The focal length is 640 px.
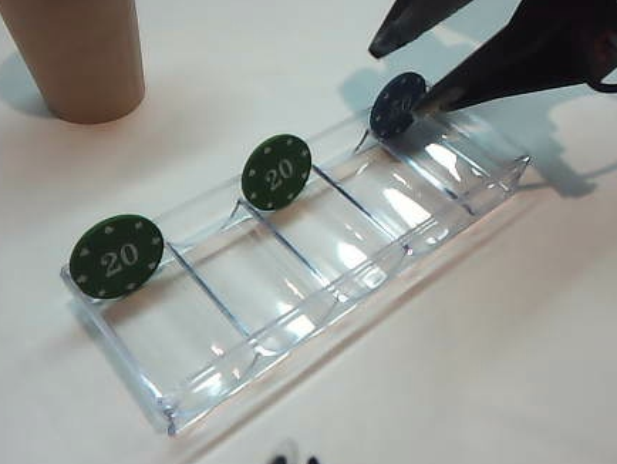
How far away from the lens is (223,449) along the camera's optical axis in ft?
0.785

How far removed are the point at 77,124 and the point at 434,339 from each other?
220 millimetres

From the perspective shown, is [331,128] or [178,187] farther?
[331,128]

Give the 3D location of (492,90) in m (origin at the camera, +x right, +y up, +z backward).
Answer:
(0.086, 0.066, -0.296)

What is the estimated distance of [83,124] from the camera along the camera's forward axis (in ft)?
1.163

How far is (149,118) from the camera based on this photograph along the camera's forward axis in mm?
358

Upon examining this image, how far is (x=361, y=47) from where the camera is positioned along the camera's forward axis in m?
0.406

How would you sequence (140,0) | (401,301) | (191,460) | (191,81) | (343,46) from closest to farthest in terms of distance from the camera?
(191,460), (401,301), (191,81), (343,46), (140,0)

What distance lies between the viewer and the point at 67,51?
1.034 feet

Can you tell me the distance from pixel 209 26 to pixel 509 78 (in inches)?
8.20

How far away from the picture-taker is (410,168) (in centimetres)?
33.5

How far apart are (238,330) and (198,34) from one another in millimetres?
220

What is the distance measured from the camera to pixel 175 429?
9.61 inches

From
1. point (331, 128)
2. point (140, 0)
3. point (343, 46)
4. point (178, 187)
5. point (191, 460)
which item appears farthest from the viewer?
point (140, 0)

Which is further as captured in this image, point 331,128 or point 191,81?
point 191,81

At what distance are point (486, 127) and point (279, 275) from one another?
15.4 centimetres

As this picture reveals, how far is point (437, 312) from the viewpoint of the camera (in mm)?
277

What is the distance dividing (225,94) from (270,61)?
0.135 ft

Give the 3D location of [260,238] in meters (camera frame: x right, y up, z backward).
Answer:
(-0.022, -0.003, -0.304)

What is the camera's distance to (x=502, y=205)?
0.319m

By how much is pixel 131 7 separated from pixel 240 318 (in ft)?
0.538

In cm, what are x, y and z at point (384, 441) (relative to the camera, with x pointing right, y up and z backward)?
(2.8, -7.8, -24.0)
